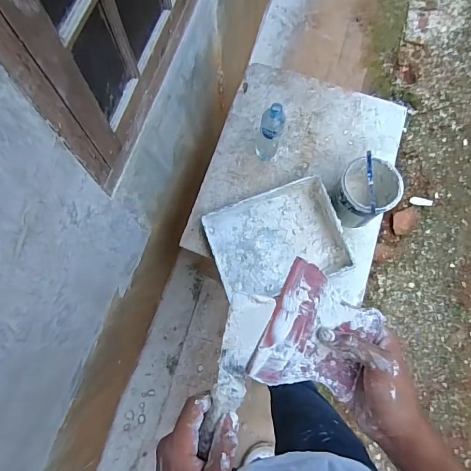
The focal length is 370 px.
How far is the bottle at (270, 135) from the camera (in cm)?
102.6
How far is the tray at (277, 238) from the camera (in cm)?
101.9
